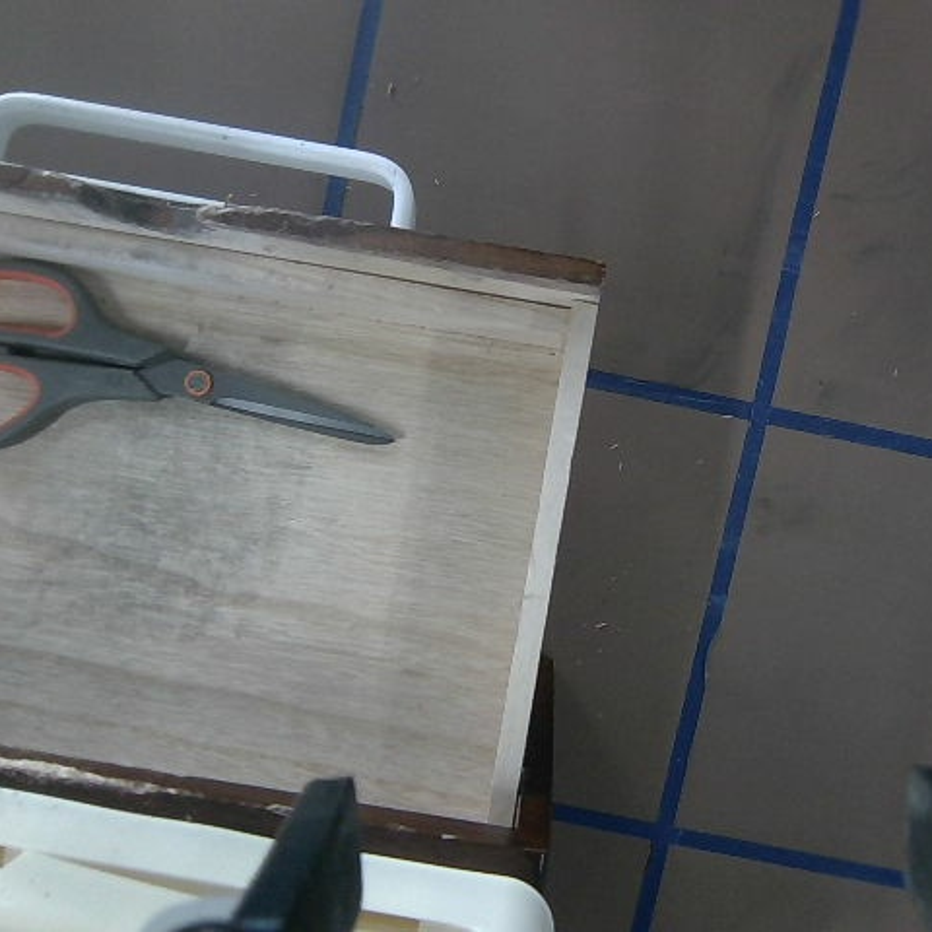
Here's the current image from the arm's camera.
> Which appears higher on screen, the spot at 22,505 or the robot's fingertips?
the spot at 22,505
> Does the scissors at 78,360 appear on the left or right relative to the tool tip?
left
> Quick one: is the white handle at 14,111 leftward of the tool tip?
yes
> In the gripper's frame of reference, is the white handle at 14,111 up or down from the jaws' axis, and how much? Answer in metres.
0.173 up
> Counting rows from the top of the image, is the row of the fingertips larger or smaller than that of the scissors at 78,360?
larger
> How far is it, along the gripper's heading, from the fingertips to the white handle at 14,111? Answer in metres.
0.193
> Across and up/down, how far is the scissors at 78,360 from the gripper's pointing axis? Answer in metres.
0.206 left and 0.080 up
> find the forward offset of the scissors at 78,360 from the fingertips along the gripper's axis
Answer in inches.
8.1
